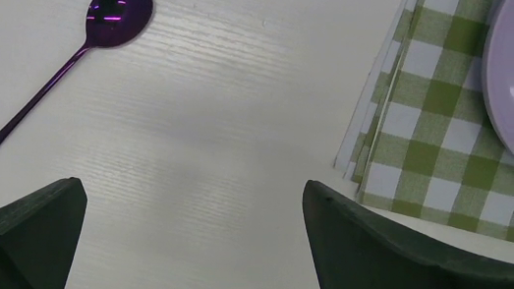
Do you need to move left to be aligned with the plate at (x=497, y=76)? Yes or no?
no
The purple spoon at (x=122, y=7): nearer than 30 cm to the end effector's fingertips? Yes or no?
yes
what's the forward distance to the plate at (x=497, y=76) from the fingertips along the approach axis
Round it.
14 cm
